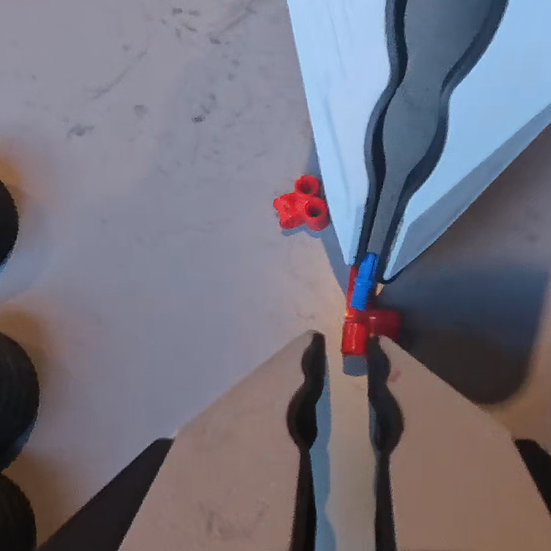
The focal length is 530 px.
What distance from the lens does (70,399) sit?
0.567ft

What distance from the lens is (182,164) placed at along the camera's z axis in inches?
7.61

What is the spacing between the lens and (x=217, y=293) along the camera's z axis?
0.175 metres

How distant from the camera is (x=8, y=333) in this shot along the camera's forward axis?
185 millimetres

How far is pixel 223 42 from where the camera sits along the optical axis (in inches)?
8.09

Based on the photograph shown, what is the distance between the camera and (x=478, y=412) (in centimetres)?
9.3

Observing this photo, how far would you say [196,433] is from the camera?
0.096 metres

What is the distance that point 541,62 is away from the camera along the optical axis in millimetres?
108

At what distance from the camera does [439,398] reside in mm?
99
